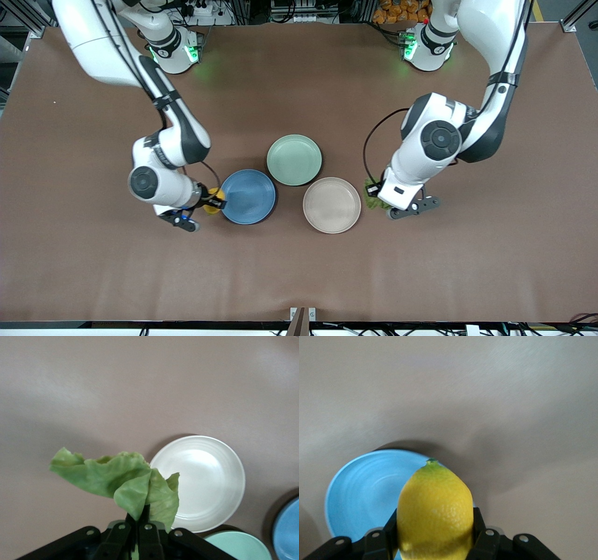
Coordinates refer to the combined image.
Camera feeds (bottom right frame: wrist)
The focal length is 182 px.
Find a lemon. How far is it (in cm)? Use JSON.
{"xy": [434, 511], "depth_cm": 11.5}
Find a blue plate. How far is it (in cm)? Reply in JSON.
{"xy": [360, 497], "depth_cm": 24.8}
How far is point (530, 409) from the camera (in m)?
0.20
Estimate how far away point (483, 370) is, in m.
0.20
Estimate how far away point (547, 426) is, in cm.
20.9
